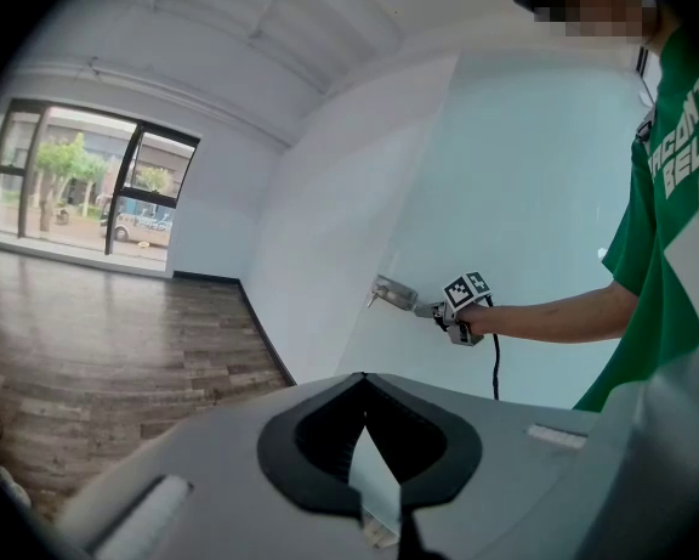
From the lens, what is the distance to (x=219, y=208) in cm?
206.1

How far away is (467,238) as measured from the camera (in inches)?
20.65

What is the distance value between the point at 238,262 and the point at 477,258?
2804 millimetres

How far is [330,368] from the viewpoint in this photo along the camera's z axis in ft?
2.982

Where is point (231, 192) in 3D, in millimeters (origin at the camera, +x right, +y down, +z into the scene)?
(-1548, -1132, 2073)

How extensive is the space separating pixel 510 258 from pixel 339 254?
0.780 meters

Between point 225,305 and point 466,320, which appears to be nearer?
point 466,320

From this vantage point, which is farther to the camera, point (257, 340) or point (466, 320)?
point (257, 340)

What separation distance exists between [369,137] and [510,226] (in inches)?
39.73

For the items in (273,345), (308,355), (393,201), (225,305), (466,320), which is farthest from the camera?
(225,305)

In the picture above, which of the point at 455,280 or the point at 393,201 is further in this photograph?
the point at 393,201

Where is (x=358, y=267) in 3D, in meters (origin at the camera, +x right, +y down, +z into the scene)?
(0.043, -0.058, 0.872)

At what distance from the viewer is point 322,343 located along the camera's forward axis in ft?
3.239

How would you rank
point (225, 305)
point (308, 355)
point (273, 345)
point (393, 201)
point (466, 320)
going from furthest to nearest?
point (225, 305) → point (273, 345) → point (308, 355) → point (393, 201) → point (466, 320)

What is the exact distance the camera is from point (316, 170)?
1.412 meters

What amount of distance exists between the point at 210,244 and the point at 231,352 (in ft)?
5.253

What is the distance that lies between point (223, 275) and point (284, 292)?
1629mm

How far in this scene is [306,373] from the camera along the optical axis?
106.3cm

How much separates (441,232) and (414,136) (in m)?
0.575

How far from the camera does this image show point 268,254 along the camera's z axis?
1819mm

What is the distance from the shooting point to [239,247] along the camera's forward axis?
2.393 m

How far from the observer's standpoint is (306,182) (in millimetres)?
1493

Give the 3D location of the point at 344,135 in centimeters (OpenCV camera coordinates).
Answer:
(-6.2, -113.0, 123.1)
